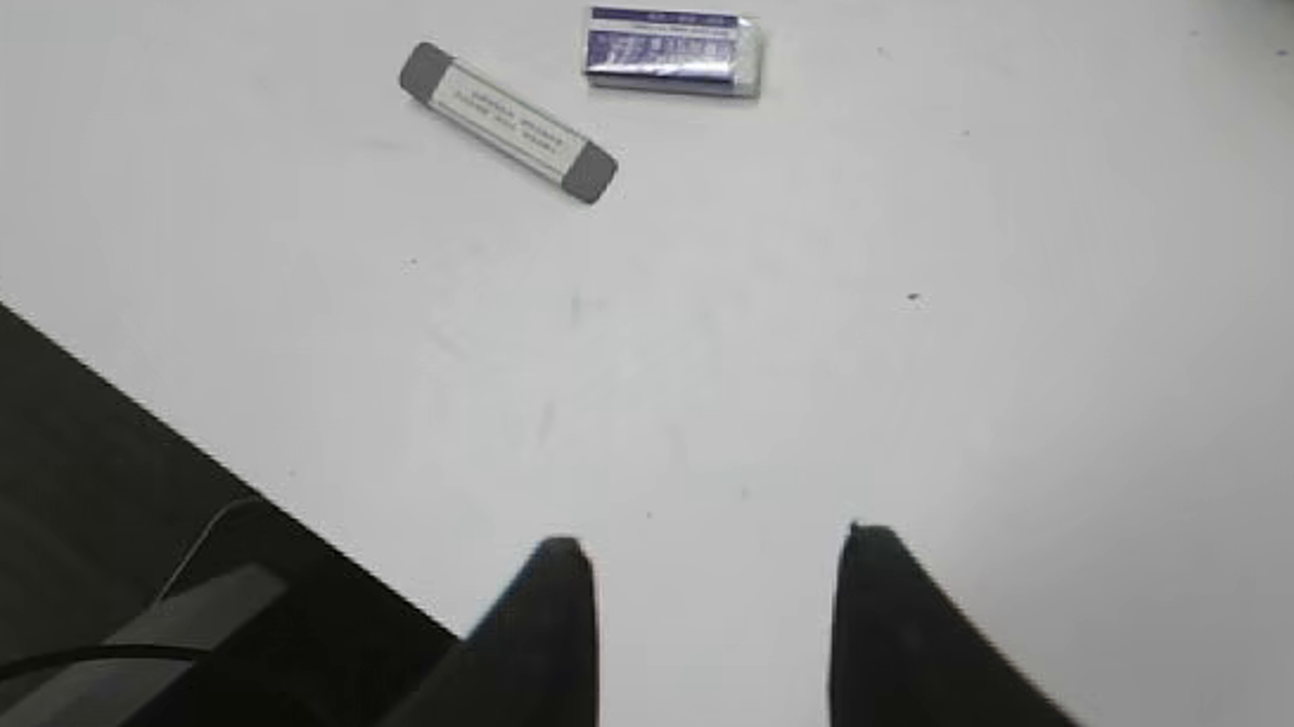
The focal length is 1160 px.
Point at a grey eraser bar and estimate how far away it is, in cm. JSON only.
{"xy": [482, 107], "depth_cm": 32.5}
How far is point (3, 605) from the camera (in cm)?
108.7
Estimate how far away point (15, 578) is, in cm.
108.6
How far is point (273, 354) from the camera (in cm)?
33.5
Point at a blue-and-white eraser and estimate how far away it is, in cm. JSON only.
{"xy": [700, 53], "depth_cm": 32.1}
